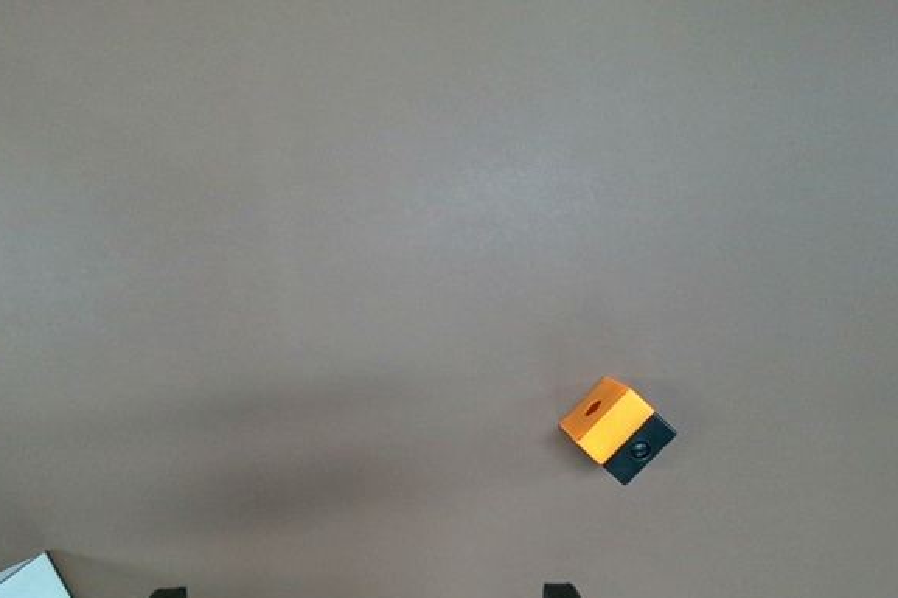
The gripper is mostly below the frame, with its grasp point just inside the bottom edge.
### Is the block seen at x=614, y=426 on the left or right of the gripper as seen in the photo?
right

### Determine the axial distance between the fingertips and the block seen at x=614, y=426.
15 in

